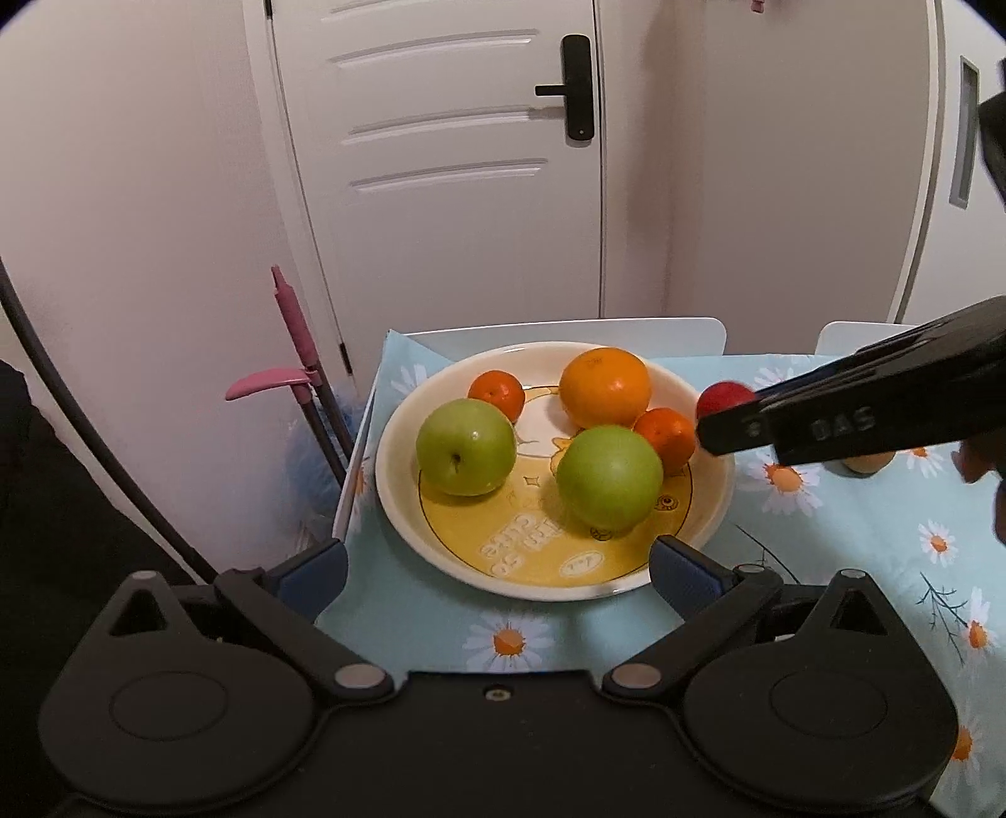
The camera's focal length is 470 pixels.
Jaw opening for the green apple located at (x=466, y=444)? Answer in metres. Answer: around 0.051 metres
